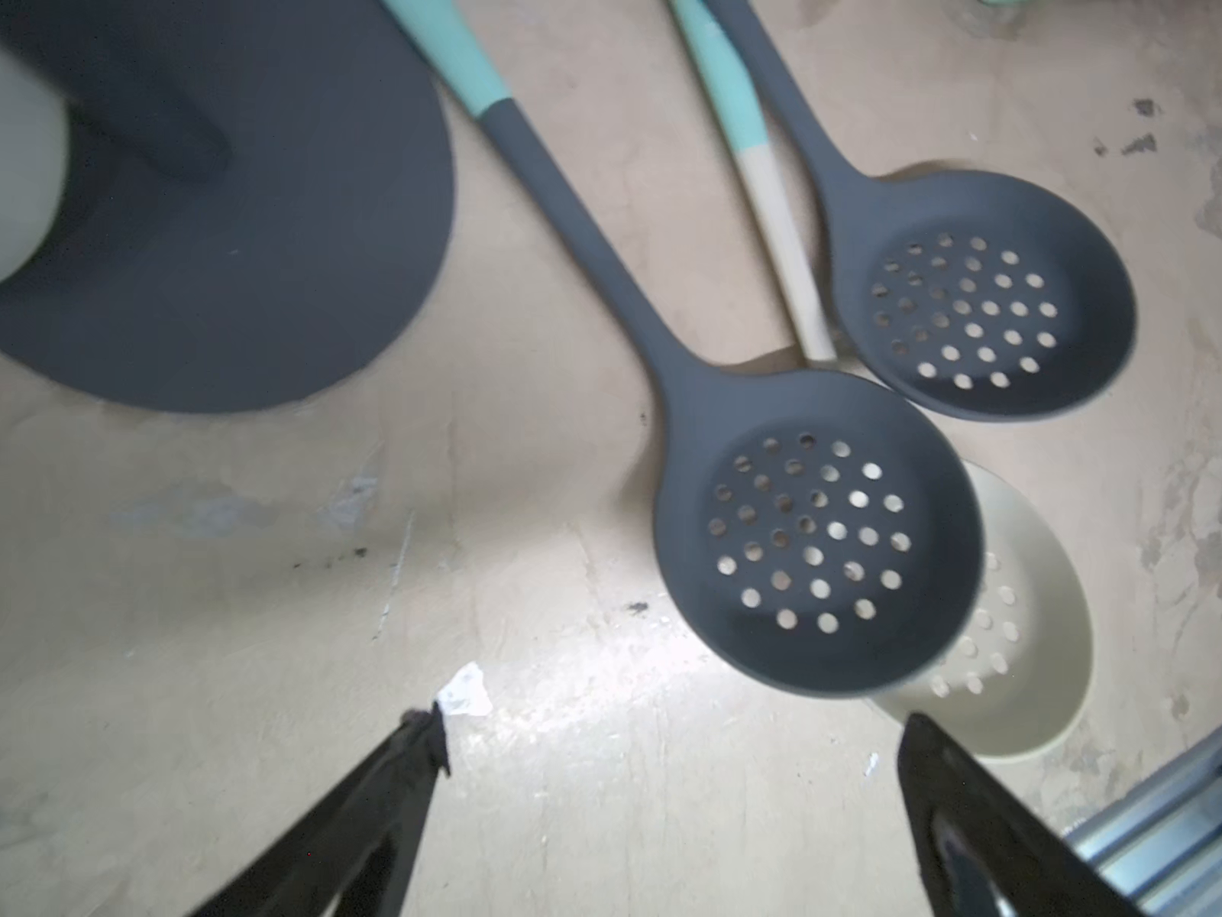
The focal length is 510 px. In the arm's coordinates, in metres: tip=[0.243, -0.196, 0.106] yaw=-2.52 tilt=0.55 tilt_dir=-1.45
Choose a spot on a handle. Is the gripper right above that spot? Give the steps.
Handle: at (719, 65)
Going straight down, the gripper lands at: (599, 600)
Gap right in the image ≈ 0.041 m
Gap up in the image ≈ 0.176 m
Image right, in the arm's axes = (cos(yaw), sin(yaw)) = (cos(-2.52), sin(-2.52)) = (-0.813, -0.582)
Image up, in the arm's axes = (-sin(yaw), cos(yaw)) = (0.582, -0.813)
Move = gap right · image right + gap up · image up = 0.041 · (-0.813, -0.582) + 0.176 · (0.582, -0.813) = (0.069, -0.167) m
Target = tip + move = (0.243, -0.196) + (0.069, -0.167) = (0.312, -0.363) m
Length of the move = √(0.069² + (-0.167)²) = 0.181 m
Lined up (within 0.02 m)? 0.181 ≥ 0.02, so no
